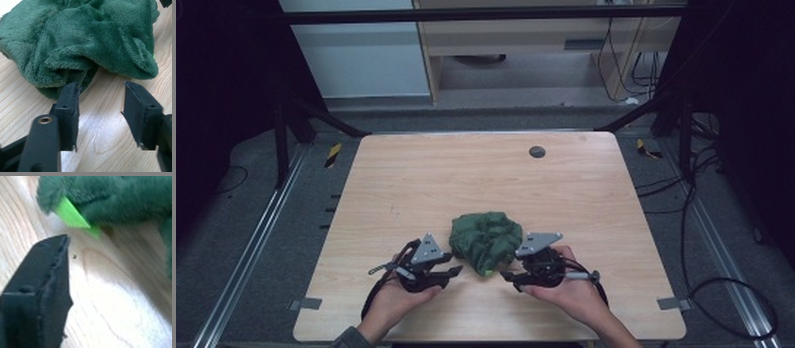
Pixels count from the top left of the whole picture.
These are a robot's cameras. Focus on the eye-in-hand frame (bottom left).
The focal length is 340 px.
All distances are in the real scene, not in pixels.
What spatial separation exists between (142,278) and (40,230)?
5.6cm

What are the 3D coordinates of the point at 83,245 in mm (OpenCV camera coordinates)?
(-1, -8, 164)

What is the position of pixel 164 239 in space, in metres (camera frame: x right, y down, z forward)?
(0.029, -0.008, 0.118)

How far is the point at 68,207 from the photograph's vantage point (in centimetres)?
13.6

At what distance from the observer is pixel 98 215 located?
13.2 centimetres

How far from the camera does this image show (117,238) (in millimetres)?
163

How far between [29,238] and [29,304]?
100 millimetres

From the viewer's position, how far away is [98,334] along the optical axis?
0.475 feet

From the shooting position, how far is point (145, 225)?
16.4 centimetres

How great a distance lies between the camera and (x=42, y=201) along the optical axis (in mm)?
139

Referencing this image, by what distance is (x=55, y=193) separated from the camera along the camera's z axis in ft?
0.447

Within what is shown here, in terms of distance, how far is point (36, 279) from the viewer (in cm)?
7.9

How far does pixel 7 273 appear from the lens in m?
0.162

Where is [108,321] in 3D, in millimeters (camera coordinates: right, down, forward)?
(10, 25, 147)

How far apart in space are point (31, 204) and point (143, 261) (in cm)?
6.7
